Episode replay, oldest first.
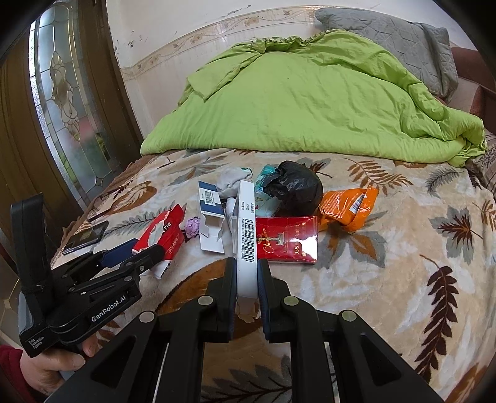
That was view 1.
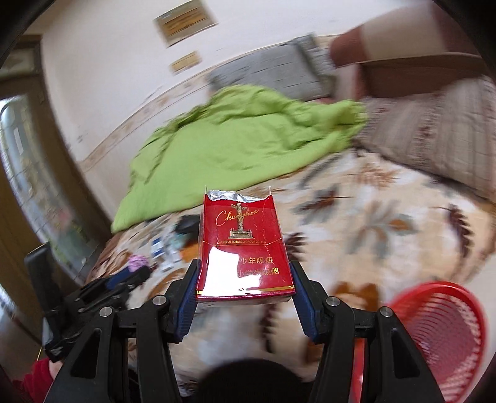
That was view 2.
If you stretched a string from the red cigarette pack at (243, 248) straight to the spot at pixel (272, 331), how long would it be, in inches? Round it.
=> 7 inches
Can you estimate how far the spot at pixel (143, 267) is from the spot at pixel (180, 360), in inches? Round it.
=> 7 inches
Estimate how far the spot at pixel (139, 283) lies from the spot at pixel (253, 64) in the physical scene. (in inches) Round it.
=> 39 inches
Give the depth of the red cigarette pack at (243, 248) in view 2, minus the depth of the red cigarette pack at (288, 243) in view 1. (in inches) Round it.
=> -4 inches
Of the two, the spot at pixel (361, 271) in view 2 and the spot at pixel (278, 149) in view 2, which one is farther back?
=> the spot at pixel (278, 149) in view 2
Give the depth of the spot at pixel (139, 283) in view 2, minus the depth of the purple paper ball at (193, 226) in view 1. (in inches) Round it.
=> -4 inches
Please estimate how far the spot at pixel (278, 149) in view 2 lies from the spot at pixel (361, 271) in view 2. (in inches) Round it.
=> 23 inches
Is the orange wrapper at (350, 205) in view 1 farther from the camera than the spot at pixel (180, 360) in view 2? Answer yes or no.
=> no
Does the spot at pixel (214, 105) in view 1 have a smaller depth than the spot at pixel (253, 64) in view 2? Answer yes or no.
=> yes
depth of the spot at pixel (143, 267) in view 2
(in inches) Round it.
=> 8 inches
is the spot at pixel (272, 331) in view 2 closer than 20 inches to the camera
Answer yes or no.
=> yes
